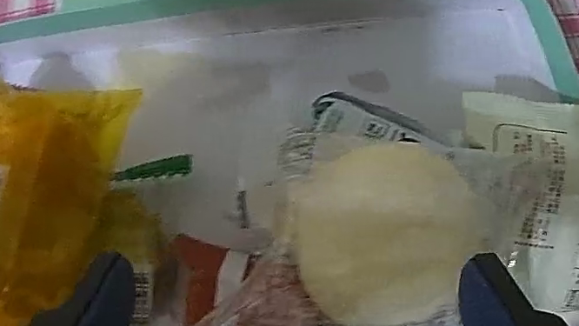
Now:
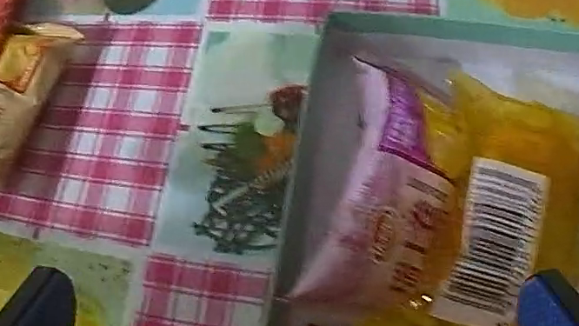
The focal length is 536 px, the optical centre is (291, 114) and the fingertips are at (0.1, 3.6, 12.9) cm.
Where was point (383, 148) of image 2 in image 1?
out of view
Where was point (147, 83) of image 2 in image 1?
out of view
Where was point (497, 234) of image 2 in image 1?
out of view
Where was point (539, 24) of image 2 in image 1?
out of view
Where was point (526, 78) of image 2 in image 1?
[130, 54]
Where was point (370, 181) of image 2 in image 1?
out of view
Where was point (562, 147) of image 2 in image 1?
[34, 132]
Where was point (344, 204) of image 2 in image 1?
out of view
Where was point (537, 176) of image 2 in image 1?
[0, 166]
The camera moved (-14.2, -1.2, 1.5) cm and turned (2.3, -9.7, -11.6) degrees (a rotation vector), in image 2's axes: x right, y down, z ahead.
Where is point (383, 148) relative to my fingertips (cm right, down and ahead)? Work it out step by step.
Match in image 1: out of view, so can't triangulate
Depth by eye: about 18.5 cm
Right of the camera = (x - centre x) * depth / focal length = (383 - 291) * 18.5 / 536 = 3.2 cm
Down from the camera = (y - centre y) * depth / focal length = (148 - 114) * 18.5 / 536 = 1.2 cm
From the fingertips = (right, down, depth) - fingertips = (3.2, 1.2, 18.5) - (0.1, 3.6, 12.9) = (3.1, -2.4, 5.6) cm
Between the fingers? no
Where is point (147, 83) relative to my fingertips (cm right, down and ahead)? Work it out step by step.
Match in image 1: out of view, so can't triangulate
Depth by eye: about 26.7 cm
Right of the camera: about -7.4 cm
Down from the camera: about -1.6 cm
From the fingertips = (right, down, depth) - fingertips = (-7.4, -1.6, 26.7) - (0.1, 3.6, 12.9) = (-7.5, -5.2, 13.8) cm
Between the fingers? no
